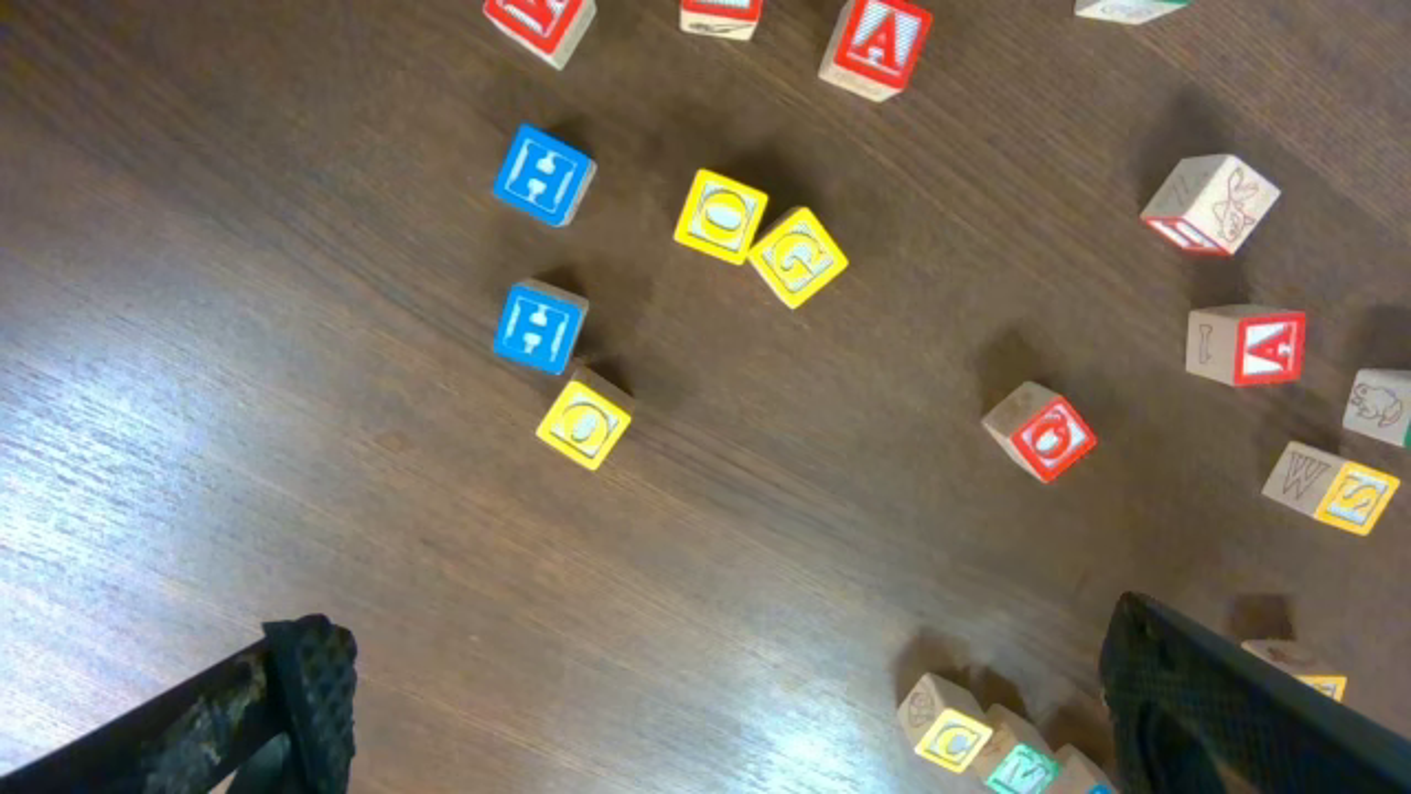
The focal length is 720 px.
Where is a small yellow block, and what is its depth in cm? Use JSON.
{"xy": [722, 212], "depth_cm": 28.7}
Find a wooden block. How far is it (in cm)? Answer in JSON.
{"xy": [1213, 201], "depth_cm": 29.3}
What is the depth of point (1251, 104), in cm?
31.5
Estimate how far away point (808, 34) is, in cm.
30.1
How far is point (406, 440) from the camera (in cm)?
33.6
